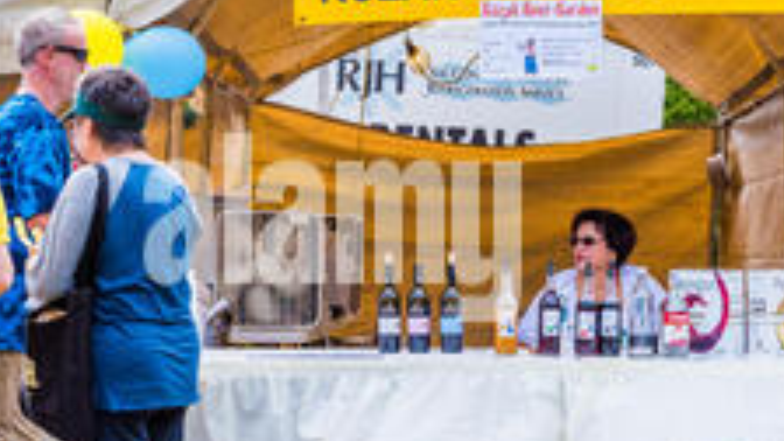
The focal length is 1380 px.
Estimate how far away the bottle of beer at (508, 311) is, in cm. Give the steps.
Endpoints: (507, 268), (505, 353)
Real size ~ 25.9 cm
Size in the image = sqrt((507 - 505)**2 + (353 - 268)**2) = 85 px
Distance = focal length * real size / size in the image = 1380 * 25.9 / 85 = 420.5 cm
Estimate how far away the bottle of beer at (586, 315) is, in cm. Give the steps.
Endpoints: (587, 262), (585, 355)
Real size ~ 28.0 cm
Size in the image = sqrt((587 - 585)**2 + (355 - 262)**2) = 93 px
Distance = focal length * real size / size in the image = 1380 * 28.0 / 93 = 415.5 cm
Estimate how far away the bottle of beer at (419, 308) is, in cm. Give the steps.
Endpoints: (419, 265), (419, 353)
Real size ~ 26.9 cm
Size in the image = 353 - 265 = 88 px
Distance = focal length * real size / size in the image = 1380 * 26.9 / 88 = 421.8 cm
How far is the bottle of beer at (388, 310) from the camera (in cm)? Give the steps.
Endpoints: (390, 255), (387, 353)
Real size ~ 30.3 cm
Size in the image = sqrt((390 - 387)**2 + (353 - 255)**2) = 98 px
Distance = focal length * real size / size in the image = 1380 * 30.3 / 98 = 426.7 cm
